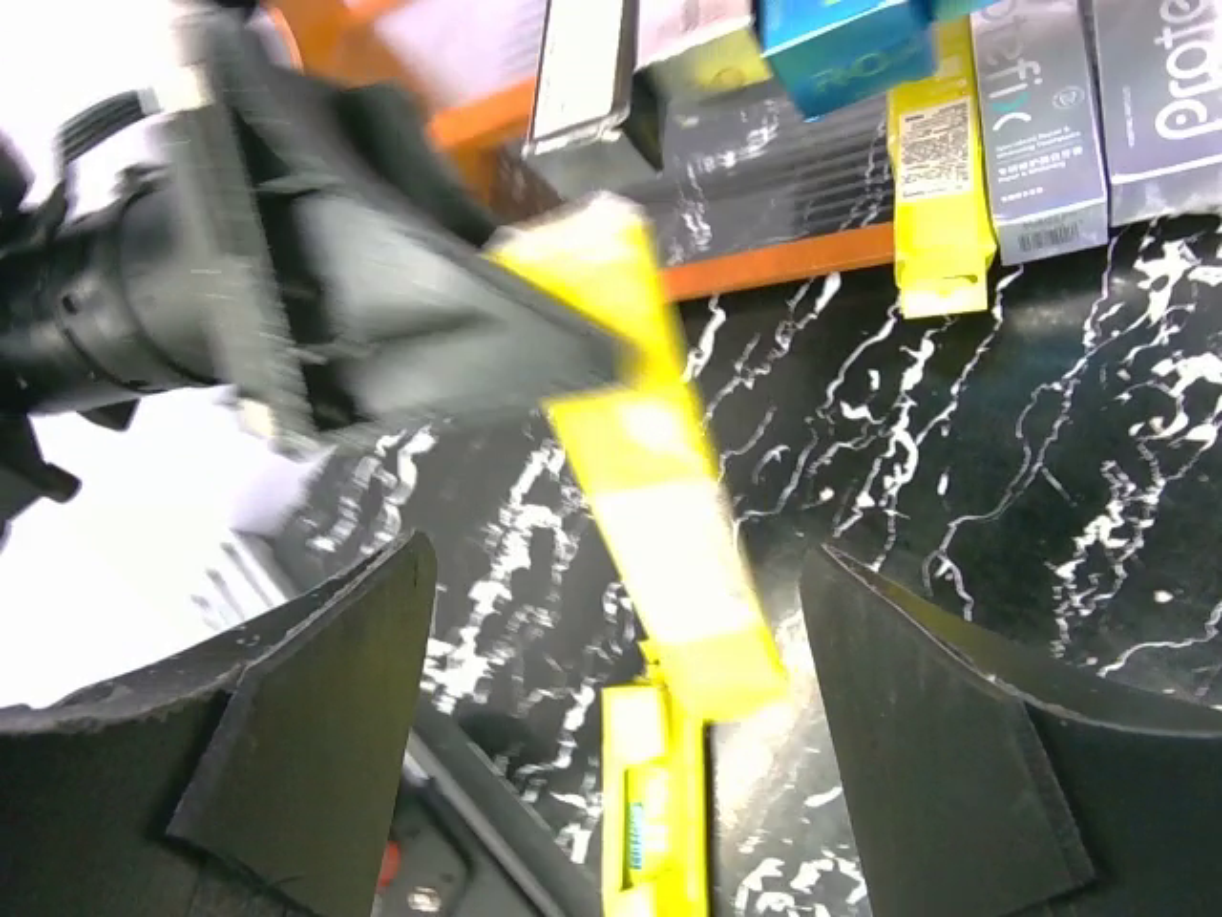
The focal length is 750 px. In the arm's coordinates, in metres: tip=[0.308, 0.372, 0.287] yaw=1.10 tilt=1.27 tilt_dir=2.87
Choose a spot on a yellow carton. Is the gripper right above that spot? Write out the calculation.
Yellow carton: pixel (944, 234)
Spot straight below the gripper: (909, 661)
Gap right in the image ≈ 0.055 m
Gap up in the image ≈ 0.187 m
Image right, in the arm's axes = (cos(yaw), sin(yaw)) = (cos(1.10), sin(1.10)) = (0.454, 0.891)
Image up, in the arm's axes = (-sin(yaw), cos(yaw)) = (-0.891, 0.454)
Move = gap right × image right + gap up × image up = 0.055 × (0.454, 0.891) + 0.187 × (-0.891, 0.454) = (-0.142, 0.134) m
Goal = tip + move = (0.308, 0.372) + (-0.142, 0.134) = (0.166, 0.506) m
Distance to move = √((-0.142)² + 0.134²) = 0.195 m
Lined up (within 0.02 m)? 0.195 ≥ 0.02, so no
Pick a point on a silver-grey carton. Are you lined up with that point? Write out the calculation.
Silver-grey carton: pixel (1045, 172)
Spot straight below the gripper: (909, 661)
Gap right in the image ≈ 0.100 m
Gap up in the image ≈ 0.199 m
Image right, in the arm's axes = (cos(yaw), sin(yaw)) = (cos(1.10), sin(1.10)) = (0.454, 0.891)
Image up, in the arm's axes = (-sin(yaw), cos(yaw)) = (-0.891, 0.454)
Move = gap right × image right + gap up × image up = 0.100 × (0.454, 0.891) + 0.199 × (-0.891, 0.454) = (-0.132, 0.179) m
Goal = tip + move = (0.308, 0.372) + (-0.132, 0.179) = (0.176, 0.551) m
Distance to move = √((-0.132)² + 0.179²) = 0.222 m
Lined up (within 0.02 m)? 0.222 ≥ 0.02, so no
